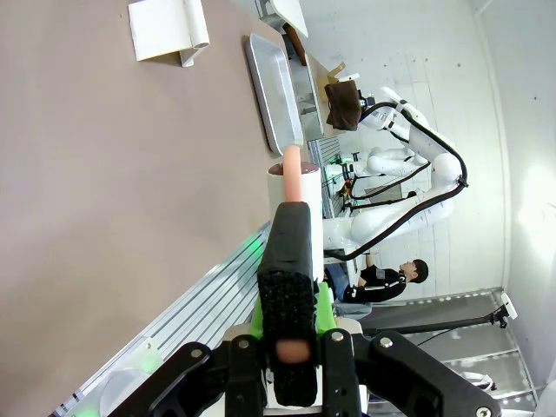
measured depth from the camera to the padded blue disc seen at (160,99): Not in view.
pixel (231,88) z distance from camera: 65.8 cm.
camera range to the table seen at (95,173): 31.5 cm.
